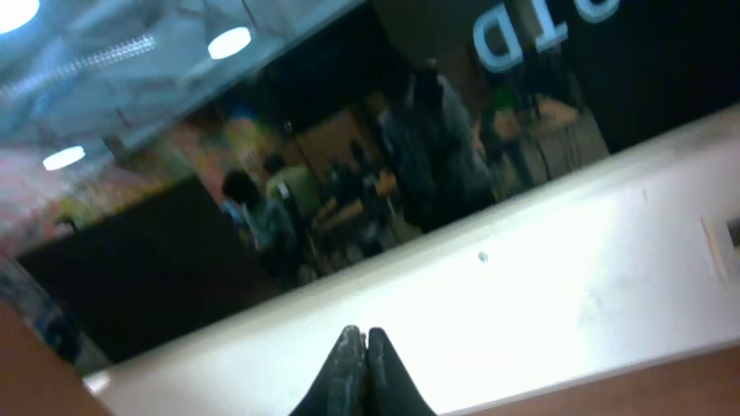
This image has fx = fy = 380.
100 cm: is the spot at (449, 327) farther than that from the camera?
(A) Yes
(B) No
B
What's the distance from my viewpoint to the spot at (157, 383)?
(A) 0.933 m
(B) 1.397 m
A
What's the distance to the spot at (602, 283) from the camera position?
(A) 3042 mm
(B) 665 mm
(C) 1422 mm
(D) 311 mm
B
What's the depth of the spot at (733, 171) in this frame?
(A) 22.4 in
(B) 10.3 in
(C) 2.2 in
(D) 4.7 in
A
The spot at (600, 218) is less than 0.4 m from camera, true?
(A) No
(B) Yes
A
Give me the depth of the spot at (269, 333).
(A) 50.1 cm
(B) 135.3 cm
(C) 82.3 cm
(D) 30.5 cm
C
